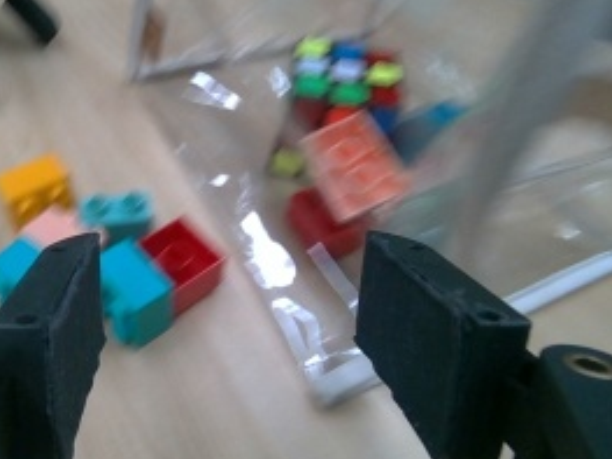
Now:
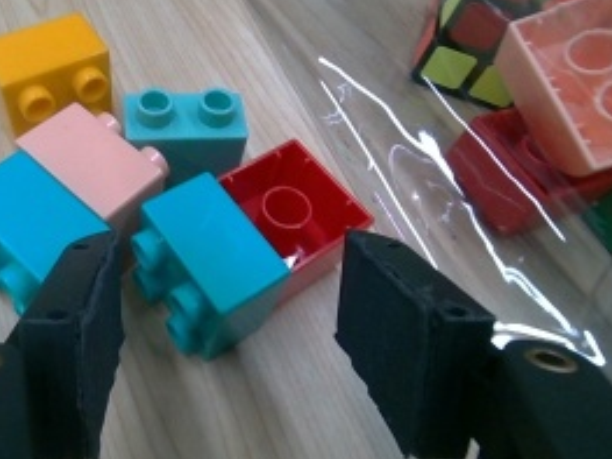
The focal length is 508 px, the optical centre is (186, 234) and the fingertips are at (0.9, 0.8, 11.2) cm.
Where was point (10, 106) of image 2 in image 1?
[13, 210]
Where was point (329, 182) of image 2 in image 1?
[199, 239]
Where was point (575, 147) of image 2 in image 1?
[338, 208]
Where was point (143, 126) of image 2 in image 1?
[92, 216]
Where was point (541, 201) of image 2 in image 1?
[323, 243]
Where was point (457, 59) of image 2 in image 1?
[291, 159]
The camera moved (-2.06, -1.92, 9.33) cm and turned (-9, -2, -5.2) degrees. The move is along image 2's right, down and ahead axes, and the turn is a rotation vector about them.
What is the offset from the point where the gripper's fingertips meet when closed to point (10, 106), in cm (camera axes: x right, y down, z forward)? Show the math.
In image 1: (13, 210)
Lens distortion: small
Corrected for the turn = (13, 210) rotated by (9, 2, 5.2) degrees = (36, 114)
Shift in x = 36 - 10 = 26 px
Pixels from centre = 36 - 186 = -150 px
Depth = (focal length · move right - pixels from centre · move ahead) / shift = (508 · (-2.06) - (-150) · 9.33) / 26 = (-1046.48 - (-1399.5)) / 26 = 353.02 / 26 = 13.6 cm
Right of the camera = (x - centre x) · depth / focal length = (10 - 186) · 13.6 / 508 = -4.7 cm
Down from the camera = (y - centre y) · depth / focal length = (106 - 234) · 13.6 / 508 = -3.4 cm
From the fingertips = (right, down, depth) - fingertips = (-4.7, -3.4, 13.6) - (0.9, 0.8, 11.2) = (-5.6, -4.2, 2.4) cm
If I closed now, would that point be between the fingertips? no
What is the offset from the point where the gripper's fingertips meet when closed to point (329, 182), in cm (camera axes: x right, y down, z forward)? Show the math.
In image 1: (199, 239)
Lens distortion: small
Corrected for the turn = (199, 239) rotated by (9, 2, 5.2) degrees = (220, 161)
Shift in x = 220 - 329 = -109 px
Pixels from centre = 220 - 186 = 34 px
Depth = (focal length · move right - pixels from centre · move ahead) / shift = (508 · (-2.06) - 34 · 9.33) / (-109) = (-1046.48 - 317.22) / (-109) = -1363.7 / (-109) = 12.5 cm
Right of the camera = (x - centre x) · depth / focal length = (329 - 186) · 12.5 / 508 = 3.5 cm
Down from the camera = (y - centre y) · depth / focal length = (182 - 234) · 12.5 / 508 = -1.3 cm
From the fingertips = (right, down, depth) - fingertips = (3.5, -1.3, 12.5) - (0.9, 0.8, 11.2) = (2.6, -2.1, 1.3) cm
If I closed now, would that point be between the fingertips? no
